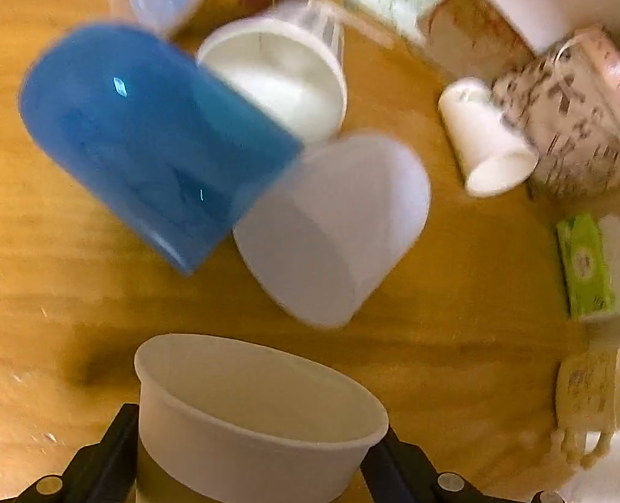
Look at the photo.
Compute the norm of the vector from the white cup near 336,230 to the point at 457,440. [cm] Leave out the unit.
18.8

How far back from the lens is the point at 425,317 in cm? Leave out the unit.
23.0

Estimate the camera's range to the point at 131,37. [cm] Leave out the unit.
11.1

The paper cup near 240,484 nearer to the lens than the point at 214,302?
yes

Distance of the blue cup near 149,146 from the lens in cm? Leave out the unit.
10.7

